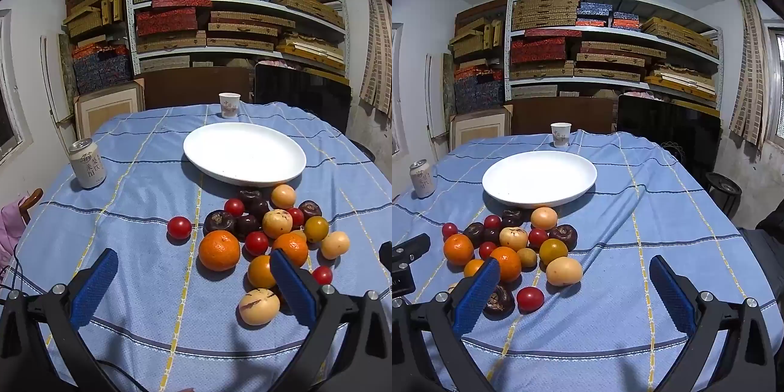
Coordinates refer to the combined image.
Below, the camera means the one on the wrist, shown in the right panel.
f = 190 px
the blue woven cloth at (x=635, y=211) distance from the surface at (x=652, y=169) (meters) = 0.204
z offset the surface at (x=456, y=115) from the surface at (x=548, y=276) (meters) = 1.108
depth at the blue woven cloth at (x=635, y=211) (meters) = 0.352
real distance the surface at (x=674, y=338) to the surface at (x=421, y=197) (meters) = 0.587
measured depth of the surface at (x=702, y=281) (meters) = 0.211
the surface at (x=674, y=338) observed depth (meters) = 0.142
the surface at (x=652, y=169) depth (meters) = 0.501
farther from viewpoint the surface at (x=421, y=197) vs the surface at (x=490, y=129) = surface at (x=490, y=129)
